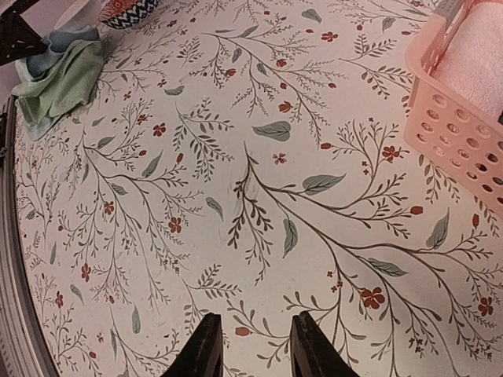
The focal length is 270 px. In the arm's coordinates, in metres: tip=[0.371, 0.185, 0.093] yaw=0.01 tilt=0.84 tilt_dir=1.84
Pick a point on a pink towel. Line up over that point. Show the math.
Pink towel: at (470, 67)
Where the gripper would land: (290, 305)
Offset right in the image: about 0.140 m
Offset up in the image: about 0.127 m
Image right, in the arm's axes = (cos(yaw), sin(yaw)) = (cos(0.01), sin(0.01)) = (1.000, 0.010)
Image up, in the arm's axes = (-sin(yaw), cos(yaw)) = (-0.010, 1.000)
Move = offset right * image right + offset up * image up = 0.140 * (1.000, 0.010) + 0.127 * (-0.010, 1.000) = (0.139, 0.128) m
Goal = tip + move = (0.371, 0.185) + (0.139, 0.128) = (0.510, 0.313) m
Length of the move = sqrt(0.139^2 + 0.128^2) = 0.189 m
Lined up before moving (within 0.02 m)? 0.189 >= 0.02, so no
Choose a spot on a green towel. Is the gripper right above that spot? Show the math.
Green towel: at (44, 100)
Where the gripper would land: (290, 305)
Offset right in the image: about -0.355 m
Offset up in the image: about 0.265 m
Image right, in the arm's axes = (cos(yaw), sin(yaw)) = (cos(0.01), sin(0.01)) = (1.000, 0.010)
Image up, in the arm's axes = (-sin(yaw), cos(yaw)) = (-0.010, 1.000)
Move = offset right * image right + offset up * image up = -0.355 * (1.000, 0.010) + 0.265 * (-0.010, 1.000) = (-0.358, 0.261) m
Goal = tip + move = (0.371, 0.185) + (-0.358, 0.261) = (0.013, 0.446) m
Length of the move = sqrt((-0.358)^2 + 0.261^2) = 0.443 m
Lined up (within 0.02 m)? 0.443 >= 0.02, so no
